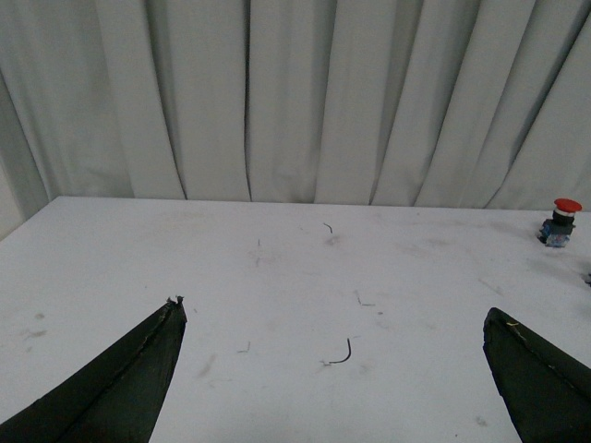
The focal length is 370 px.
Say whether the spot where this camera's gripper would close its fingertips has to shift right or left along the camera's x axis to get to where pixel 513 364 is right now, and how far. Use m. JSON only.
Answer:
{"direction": "right", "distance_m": 0.043}

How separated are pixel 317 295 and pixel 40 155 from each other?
54.3cm

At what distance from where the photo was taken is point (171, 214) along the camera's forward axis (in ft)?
2.133

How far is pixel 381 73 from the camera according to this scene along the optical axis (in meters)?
0.551

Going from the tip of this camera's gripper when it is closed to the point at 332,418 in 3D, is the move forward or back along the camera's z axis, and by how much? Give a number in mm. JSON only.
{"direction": "forward", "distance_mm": 237}

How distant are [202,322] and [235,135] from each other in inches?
12.48

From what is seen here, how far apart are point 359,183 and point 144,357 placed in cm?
62.0

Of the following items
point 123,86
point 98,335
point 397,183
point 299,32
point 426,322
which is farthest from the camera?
point 397,183

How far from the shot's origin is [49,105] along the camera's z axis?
585 millimetres

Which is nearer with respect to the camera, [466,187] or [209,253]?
[209,253]

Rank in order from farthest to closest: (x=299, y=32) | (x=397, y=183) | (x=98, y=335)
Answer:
(x=397, y=183) > (x=299, y=32) > (x=98, y=335)

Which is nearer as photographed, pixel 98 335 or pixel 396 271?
pixel 98 335

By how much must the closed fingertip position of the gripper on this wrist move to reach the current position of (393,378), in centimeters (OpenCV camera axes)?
(9.2, 13.5, 27.7)

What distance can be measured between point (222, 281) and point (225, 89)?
293 millimetres

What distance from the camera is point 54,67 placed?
55.4cm

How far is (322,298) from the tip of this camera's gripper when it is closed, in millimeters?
385

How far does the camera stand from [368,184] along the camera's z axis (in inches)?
26.38

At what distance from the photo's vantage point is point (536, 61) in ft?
1.798

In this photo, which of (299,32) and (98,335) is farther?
(299,32)

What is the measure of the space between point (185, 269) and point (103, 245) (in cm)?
15.0

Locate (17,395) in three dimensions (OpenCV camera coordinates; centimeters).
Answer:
(-26.7, 16.1, 35.0)

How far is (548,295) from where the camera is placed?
501 millimetres

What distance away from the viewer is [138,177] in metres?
0.661

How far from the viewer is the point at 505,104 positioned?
0.585 metres

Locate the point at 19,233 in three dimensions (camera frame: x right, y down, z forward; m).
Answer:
(-0.444, 0.011, 0.587)

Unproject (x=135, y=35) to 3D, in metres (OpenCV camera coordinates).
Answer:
(-0.228, -0.271, 0.517)

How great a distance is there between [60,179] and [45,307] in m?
0.318
